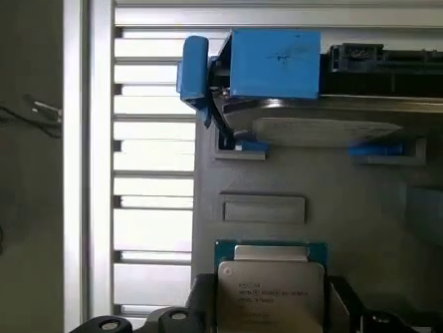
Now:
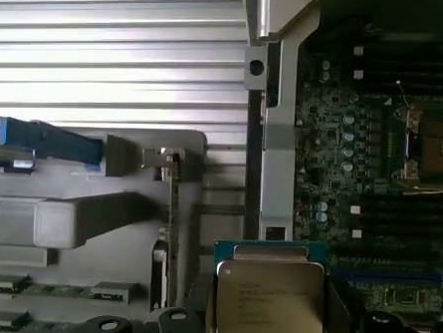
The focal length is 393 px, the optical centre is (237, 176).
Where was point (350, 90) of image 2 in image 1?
out of view
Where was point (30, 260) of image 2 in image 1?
hidden
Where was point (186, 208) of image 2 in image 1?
out of view
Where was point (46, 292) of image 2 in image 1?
hidden
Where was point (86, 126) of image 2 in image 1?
hidden
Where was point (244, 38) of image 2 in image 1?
out of view
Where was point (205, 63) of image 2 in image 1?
out of view
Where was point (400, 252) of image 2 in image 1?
out of view
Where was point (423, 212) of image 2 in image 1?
out of view
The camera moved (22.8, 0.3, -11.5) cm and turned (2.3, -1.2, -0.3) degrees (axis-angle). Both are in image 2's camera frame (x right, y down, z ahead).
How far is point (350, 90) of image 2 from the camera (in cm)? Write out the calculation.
Match in image 1: out of view, so can't triangulate
Estimated depth ≈ 34.9 cm
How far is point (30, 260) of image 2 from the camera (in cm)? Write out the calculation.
Match in image 1: hidden, so can't triangulate
Estimated depth ≈ 37.2 cm
